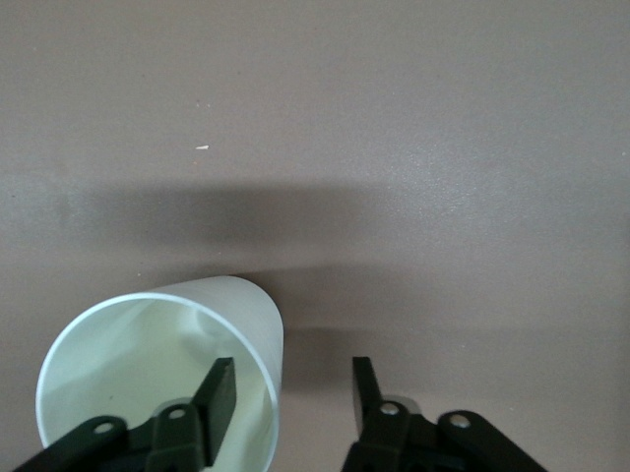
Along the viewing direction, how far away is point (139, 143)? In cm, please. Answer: The camera is 19.0 centimetres from point (139, 143).
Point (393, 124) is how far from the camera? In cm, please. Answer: 18.3 centimetres.
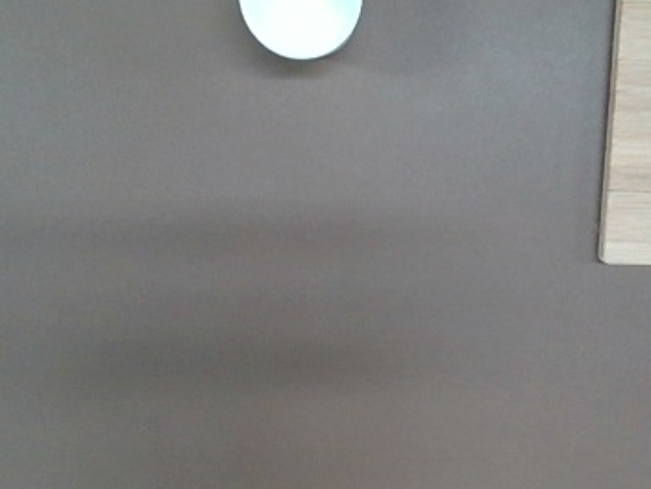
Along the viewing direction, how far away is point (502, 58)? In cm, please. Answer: The camera is 52.9 centimetres from point (502, 58).
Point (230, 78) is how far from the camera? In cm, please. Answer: 55.6 centimetres.
